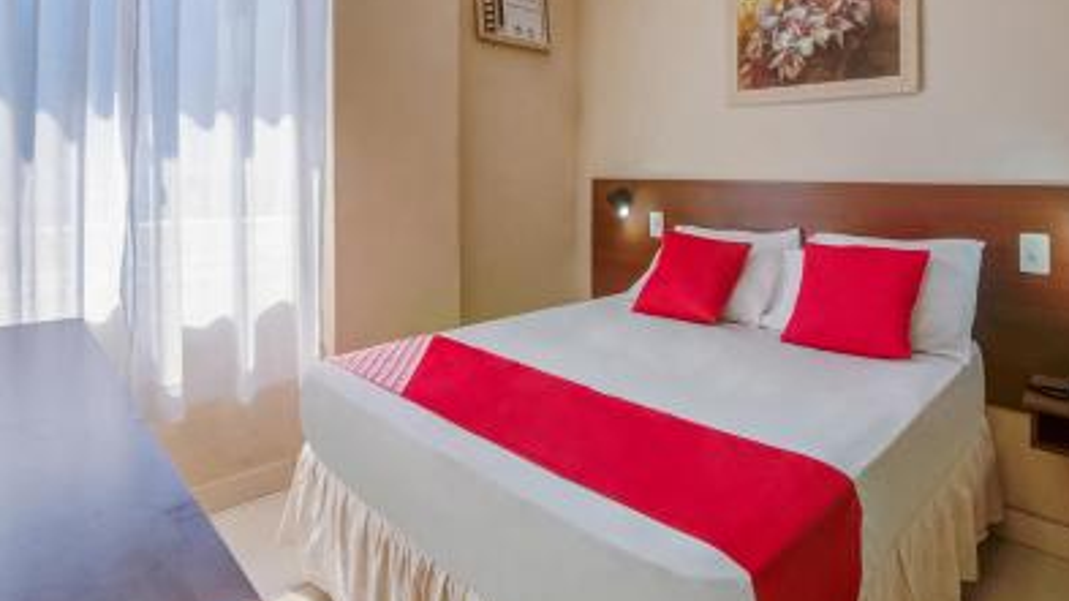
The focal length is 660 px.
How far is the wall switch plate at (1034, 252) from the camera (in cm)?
223.0
